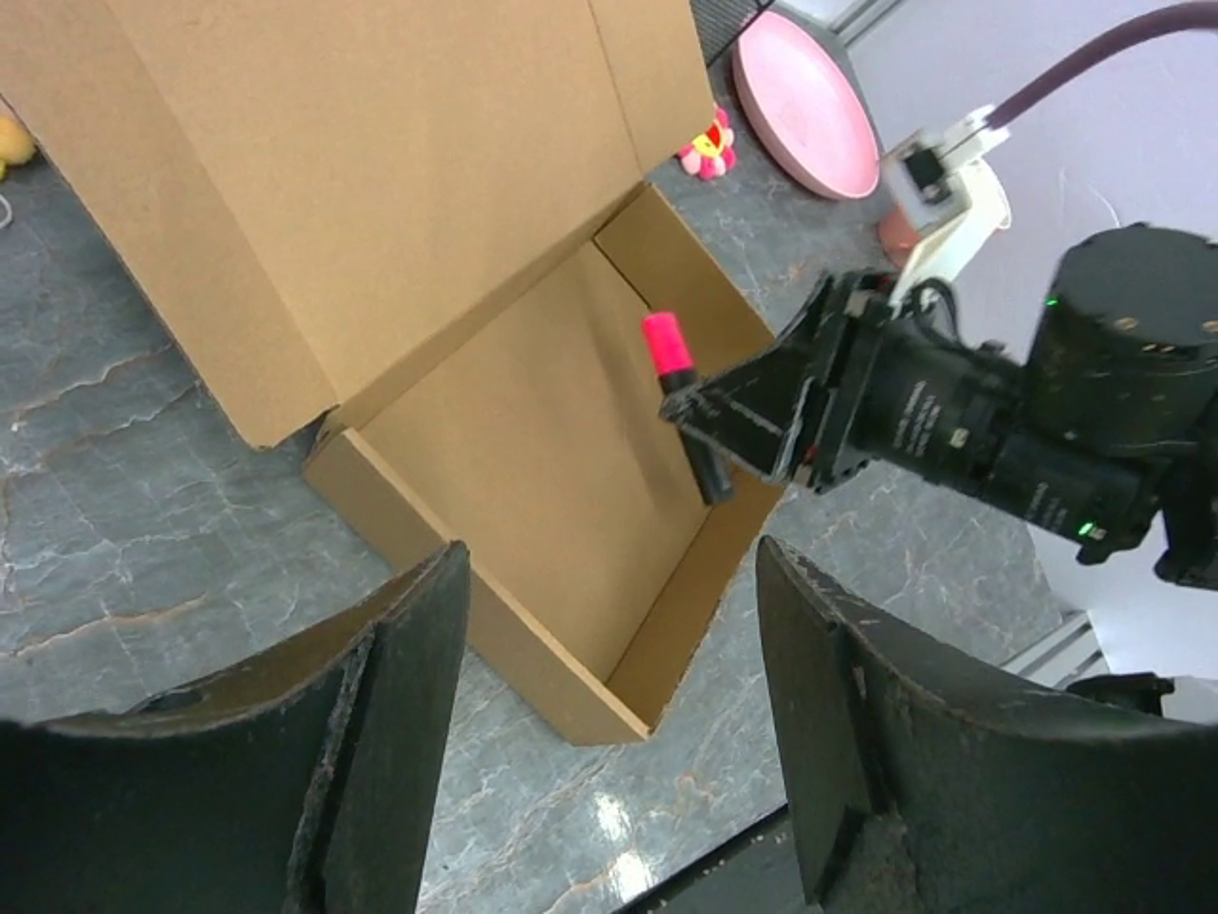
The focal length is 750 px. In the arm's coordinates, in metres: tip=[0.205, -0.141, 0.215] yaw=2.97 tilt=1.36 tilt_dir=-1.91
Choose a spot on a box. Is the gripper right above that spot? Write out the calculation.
Box: pixel (383, 210)
Where the gripper would land: (307, 675)
Gap right in the picture ≈ -0.022 m, ignoring height (the point only appears right of the landing spot because of the viewpoint)
Gap up in the picture ≈ 0.165 m
Picture right, in the arm's axes = (cos(yaw), sin(yaw)) = (cos(2.97), sin(2.97)) = (-0.985, 0.171)
Picture up, in the arm's axes = (-sin(yaw), cos(yaw)) = (-0.171, -0.985)
Move = gap right · picture right + gap up · picture up = -0.022 · (-0.985, 0.171) + 0.165 · (-0.171, -0.985) = (-0.007, -0.166) m
New position = tip + move = (0.205, -0.141) + (-0.007, -0.166) = (0.198, -0.307) m
Length of the move = √((-0.007)² + (-0.166)²) = 0.166 m
Lined up (within 0.02 m)? 0.166 ≥ 0.02, so no
